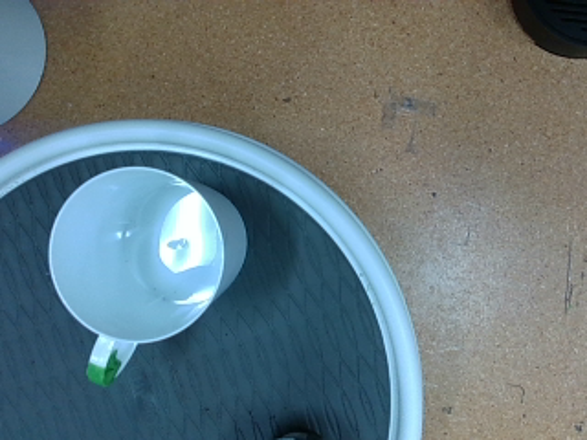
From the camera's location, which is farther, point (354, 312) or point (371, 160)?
point (371, 160)

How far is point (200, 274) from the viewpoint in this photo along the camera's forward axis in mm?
305

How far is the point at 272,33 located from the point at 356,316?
0.285 meters

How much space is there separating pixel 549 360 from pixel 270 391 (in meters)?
0.277

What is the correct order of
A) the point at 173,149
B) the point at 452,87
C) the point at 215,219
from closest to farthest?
the point at 215,219, the point at 173,149, the point at 452,87

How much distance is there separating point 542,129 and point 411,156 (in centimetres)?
11.0

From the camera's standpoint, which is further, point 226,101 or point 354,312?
point 226,101

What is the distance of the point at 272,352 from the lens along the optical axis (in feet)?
1.014

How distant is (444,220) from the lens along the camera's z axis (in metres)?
0.477

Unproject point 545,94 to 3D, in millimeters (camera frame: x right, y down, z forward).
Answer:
(205, -105, 476)

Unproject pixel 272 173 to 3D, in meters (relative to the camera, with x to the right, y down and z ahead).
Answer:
(-0.016, -0.025, 0.299)

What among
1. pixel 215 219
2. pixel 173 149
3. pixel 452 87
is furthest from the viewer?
pixel 452 87

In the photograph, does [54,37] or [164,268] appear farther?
[54,37]

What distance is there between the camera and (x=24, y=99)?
48.9 centimetres

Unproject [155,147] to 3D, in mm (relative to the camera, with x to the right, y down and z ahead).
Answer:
(-79, -39, 302)

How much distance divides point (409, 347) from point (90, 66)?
14.54 inches

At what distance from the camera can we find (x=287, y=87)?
485mm

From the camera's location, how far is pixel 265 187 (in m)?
0.306

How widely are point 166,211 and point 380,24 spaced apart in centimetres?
28.0

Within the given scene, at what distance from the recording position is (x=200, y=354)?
312 mm

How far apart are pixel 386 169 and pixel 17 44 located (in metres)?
0.325

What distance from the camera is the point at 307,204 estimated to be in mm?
302

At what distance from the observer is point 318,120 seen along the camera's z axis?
483 millimetres
